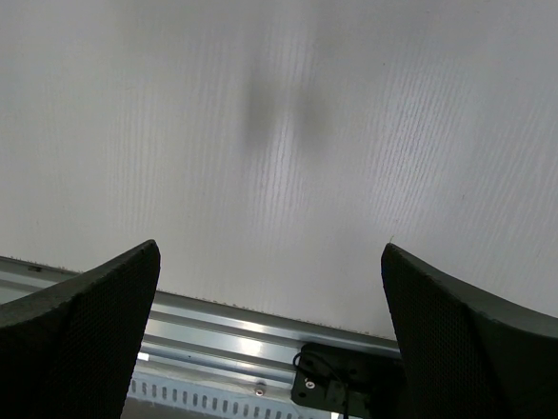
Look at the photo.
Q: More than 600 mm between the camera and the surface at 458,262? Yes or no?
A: no
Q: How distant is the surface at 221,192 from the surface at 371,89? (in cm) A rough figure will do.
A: 14
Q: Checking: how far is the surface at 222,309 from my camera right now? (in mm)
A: 343
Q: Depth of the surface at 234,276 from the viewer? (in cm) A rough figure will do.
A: 33
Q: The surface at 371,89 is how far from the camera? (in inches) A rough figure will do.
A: 10
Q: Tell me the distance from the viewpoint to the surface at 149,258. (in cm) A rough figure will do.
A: 14
